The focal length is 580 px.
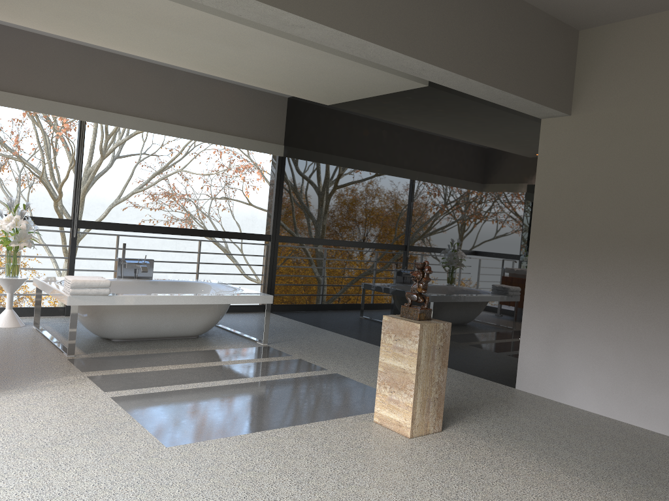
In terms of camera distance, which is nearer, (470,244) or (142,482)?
(142,482)

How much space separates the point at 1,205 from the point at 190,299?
367cm

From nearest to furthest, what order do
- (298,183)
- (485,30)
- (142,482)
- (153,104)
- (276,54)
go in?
(142,482) → (485,30) → (276,54) → (153,104) → (298,183)

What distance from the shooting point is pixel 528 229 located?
495 cm

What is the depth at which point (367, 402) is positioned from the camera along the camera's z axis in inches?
164

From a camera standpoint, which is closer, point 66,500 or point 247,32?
point 66,500

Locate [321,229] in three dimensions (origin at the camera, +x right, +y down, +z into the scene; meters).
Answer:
(-0.16, -0.19, 7.25)

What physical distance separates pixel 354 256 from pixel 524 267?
7.37ft

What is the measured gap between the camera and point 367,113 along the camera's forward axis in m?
6.68

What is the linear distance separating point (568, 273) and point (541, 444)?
157 centimetres

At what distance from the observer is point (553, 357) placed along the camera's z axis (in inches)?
185

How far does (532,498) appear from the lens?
2.81 meters

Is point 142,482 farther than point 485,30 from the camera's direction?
No

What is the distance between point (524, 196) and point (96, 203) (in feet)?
18.9

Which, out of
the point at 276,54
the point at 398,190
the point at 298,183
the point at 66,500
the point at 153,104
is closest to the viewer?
the point at 66,500

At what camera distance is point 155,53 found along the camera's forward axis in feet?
18.5

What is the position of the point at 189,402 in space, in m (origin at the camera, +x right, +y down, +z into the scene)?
(-0.96, 1.04, 3.82)

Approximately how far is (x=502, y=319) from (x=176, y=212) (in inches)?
216

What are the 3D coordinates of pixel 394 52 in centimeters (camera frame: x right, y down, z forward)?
(36, -116, 349)

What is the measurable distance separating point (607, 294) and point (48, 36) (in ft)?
19.6

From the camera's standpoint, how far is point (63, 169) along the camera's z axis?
778 cm

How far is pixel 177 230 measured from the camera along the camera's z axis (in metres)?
7.20

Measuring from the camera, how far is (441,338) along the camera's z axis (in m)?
3.61
